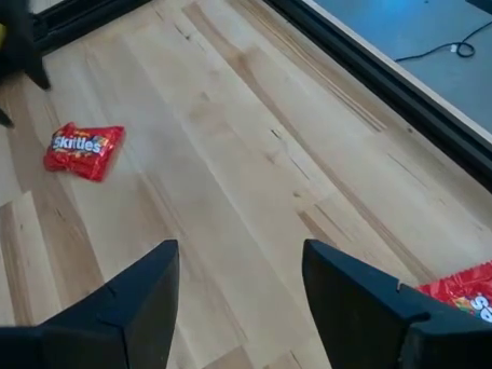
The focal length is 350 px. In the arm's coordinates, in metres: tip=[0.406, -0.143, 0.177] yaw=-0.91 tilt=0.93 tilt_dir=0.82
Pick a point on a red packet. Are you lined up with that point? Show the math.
Red packet: pixel (482, 290)
Spot straight below the gripper: (279, 345)
Error right in the picture ~ 0.145 m
Error up in the picture ~ 0.030 m
Picture right, in the arm's axes = (cos(yaw), sin(yaw)) = (cos(-0.91), sin(-0.91)) = (0.614, -0.790)
Picture up, in the arm's axes = (-sin(yaw), cos(yaw)) = (0.790, 0.614)
Move = error right * picture right + error up * picture up = 0.145 * (0.614, -0.790) + 0.030 * (0.790, 0.614) = (0.113, -0.096) m
New position = tip + move = (0.406, -0.143) + (0.113, -0.096) = (0.519, -0.239) m
Length of the move = sqrt(0.113**2 + (-0.096)**2) = 0.148 m
Lined up (within 0.02 m)? 0.148 >= 0.02, so no
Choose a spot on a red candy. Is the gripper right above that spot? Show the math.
Red candy: pixel (82, 146)
Spot straight below the gripper: (279, 345)
Error right in the picture ~ -0.190 m
Error up in the picture ~ 0.202 m
Picture right, in the arm's axes = (cos(yaw), sin(yaw)) = (cos(-0.91), sin(-0.91)) = (0.614, -0.790)
Picture up, in the arm's axes = (-sin(yaw), cos(yaw)) = (0.790, 0.614)
Move = error right * picture right + error up * picture up = -0.190 * (0.614, -0.790) + 0.202 * (0.790, 0.614) = (0.043, 0.274) m
New position = tip + move = (0.406, -0.143) + (0.043, 0.274) = (0.449, 0.131) m
Length of the move = sqrt(0.043**2 + 0.274**2) = 0.277 m
Lined up (within 0.02 m)? 0.277 >= 0.02, so no
